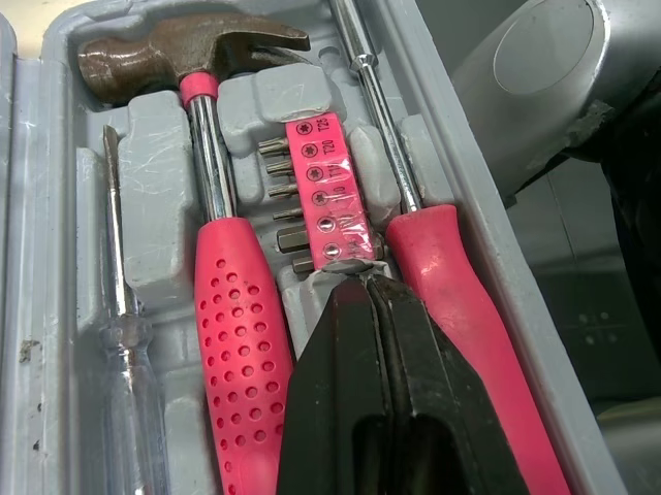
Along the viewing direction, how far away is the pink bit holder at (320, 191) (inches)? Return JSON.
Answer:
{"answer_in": 4.0}
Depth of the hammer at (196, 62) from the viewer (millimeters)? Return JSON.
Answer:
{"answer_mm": 117}
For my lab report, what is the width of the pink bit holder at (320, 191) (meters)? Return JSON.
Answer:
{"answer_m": 0.015}
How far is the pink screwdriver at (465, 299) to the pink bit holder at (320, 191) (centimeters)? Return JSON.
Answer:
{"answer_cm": 4.3}
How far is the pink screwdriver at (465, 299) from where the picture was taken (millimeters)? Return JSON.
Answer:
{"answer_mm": 91}
